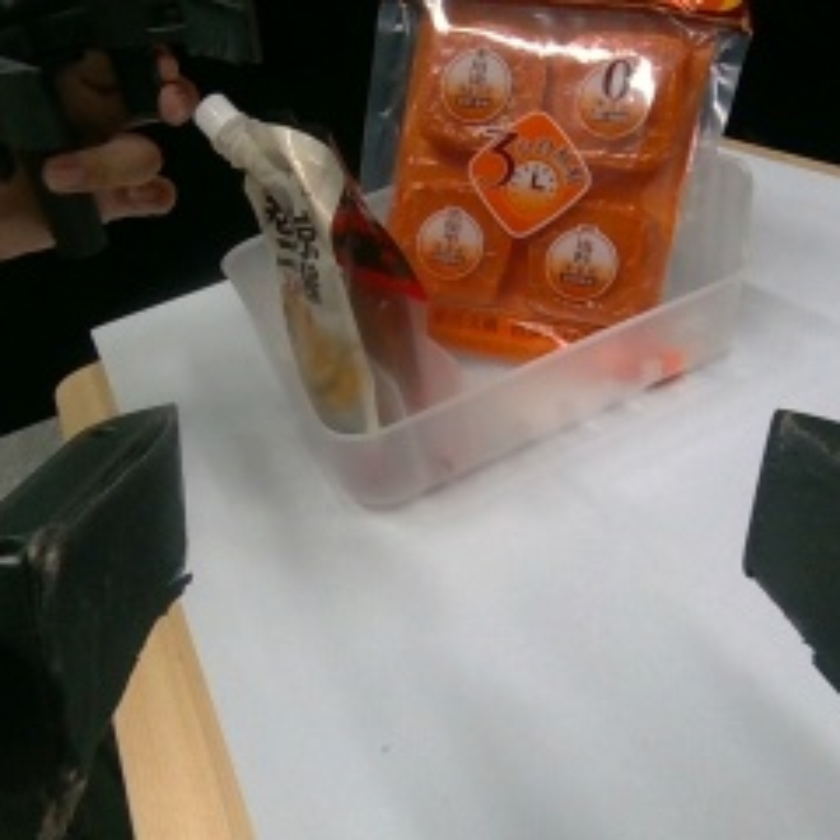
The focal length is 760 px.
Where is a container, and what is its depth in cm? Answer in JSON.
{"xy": [509, 404], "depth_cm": 33.6}
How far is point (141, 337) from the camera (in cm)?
54.2
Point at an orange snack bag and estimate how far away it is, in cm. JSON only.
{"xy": [565, 103], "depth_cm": 37.3}
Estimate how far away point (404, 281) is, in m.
0.305
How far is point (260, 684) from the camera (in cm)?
28.8
